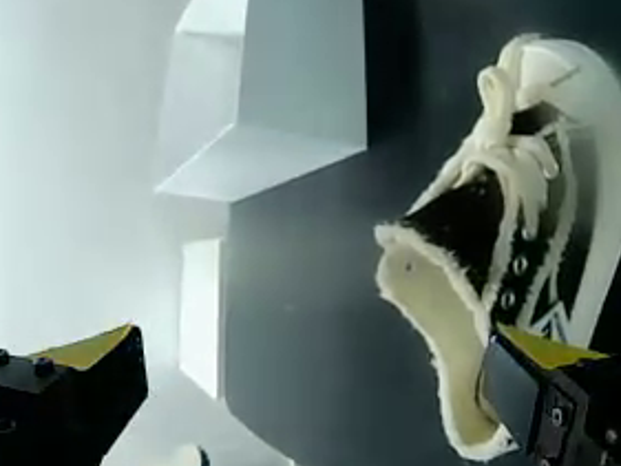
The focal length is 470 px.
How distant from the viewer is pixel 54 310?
134.9 cm

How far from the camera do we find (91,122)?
143.1 centimetres

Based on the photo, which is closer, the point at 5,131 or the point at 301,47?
the point at 301,47

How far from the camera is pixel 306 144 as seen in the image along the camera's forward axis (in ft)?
1.498

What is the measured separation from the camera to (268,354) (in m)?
0.636

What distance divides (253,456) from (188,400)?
0.362 metres

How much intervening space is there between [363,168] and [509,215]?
0.267 meters

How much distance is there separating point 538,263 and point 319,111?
28.2 cm

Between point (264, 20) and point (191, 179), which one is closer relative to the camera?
point (264, 20)

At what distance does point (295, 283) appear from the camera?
1.895 feet

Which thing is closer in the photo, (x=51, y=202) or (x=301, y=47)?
(x=301, y=47)

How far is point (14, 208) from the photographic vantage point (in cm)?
129.5

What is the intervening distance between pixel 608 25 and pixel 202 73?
0.650 metres

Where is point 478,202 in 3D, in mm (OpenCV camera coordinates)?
(83, -14, 221)

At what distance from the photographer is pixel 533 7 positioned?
28.2 centimetres

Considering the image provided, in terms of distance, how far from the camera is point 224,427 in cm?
163.5

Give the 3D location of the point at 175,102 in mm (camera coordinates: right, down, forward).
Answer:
(-223, -210, 724)
